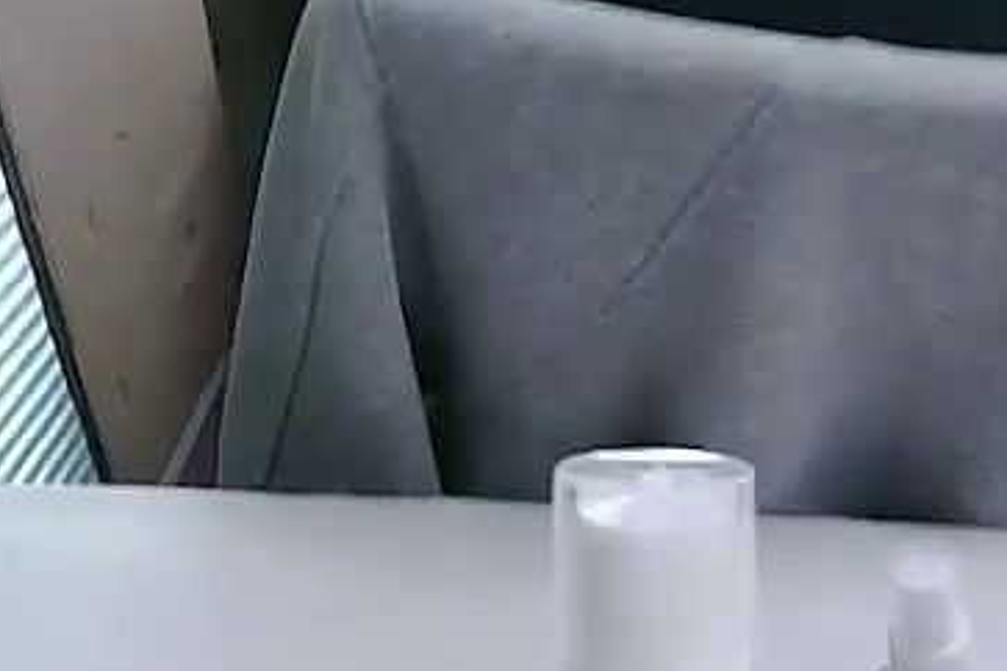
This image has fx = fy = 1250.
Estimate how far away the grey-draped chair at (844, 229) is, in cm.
56.2
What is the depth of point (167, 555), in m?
0.53
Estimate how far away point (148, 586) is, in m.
0.52
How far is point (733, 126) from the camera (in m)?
0.52
